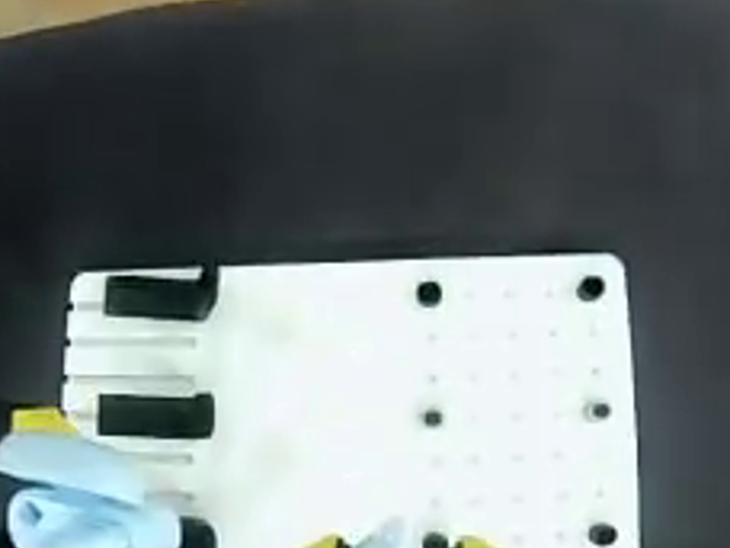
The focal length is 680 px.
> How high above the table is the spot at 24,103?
0 mm
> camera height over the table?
330 mm
